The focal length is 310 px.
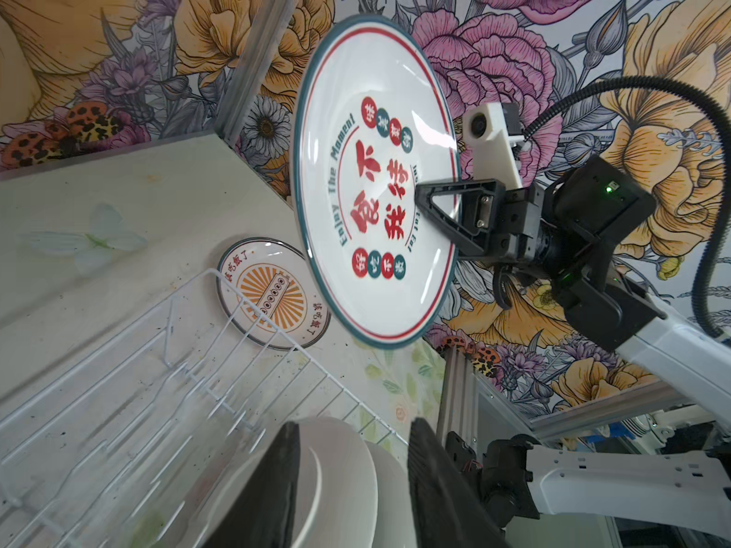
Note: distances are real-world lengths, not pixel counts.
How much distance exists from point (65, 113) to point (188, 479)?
17.97 inches

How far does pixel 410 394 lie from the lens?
0.60 m

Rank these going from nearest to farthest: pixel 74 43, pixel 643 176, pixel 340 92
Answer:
pixel 340 92
pixel 74 43
pixel 643 176

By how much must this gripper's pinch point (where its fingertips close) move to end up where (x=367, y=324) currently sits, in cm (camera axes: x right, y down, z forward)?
(0.5, -1.9, 9.8)

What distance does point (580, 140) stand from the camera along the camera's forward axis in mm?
509

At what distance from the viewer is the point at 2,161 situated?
1.202ft

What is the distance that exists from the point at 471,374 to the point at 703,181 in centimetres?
52.7

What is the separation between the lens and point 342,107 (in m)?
0.18

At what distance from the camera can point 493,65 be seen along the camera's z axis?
495 millimetres

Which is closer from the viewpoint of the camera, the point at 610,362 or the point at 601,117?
the point at 601,117

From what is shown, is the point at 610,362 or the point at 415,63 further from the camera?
the point at 610,362

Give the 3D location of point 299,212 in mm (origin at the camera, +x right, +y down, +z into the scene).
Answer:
(-32, -28, 147)

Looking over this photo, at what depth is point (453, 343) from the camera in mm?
781

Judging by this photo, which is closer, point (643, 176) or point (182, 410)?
point (182, 410)

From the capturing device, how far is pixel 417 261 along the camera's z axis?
259 millimetres

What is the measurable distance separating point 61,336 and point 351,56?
15.27 inches

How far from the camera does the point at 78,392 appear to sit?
304mm

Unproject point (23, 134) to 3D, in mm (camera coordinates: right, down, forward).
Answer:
(-426, -163, 363)

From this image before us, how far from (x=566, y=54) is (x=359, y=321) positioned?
53.1 centimetres

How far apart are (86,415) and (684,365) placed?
57.9 centimetres

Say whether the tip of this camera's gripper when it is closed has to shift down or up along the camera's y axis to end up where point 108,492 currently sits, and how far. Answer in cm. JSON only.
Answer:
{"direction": "down", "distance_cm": 14.1}

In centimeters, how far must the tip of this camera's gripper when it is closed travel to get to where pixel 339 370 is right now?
43.8

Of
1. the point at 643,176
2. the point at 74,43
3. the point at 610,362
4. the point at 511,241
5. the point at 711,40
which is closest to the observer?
the point at 511,241

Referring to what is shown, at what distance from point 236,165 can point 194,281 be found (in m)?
0.29

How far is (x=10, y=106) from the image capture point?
0.33 metres

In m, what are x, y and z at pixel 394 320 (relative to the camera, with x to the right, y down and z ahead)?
(0.020, 0.030, 0.221)

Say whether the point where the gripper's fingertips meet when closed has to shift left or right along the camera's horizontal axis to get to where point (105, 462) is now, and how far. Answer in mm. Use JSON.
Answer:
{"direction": "left", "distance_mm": 245}
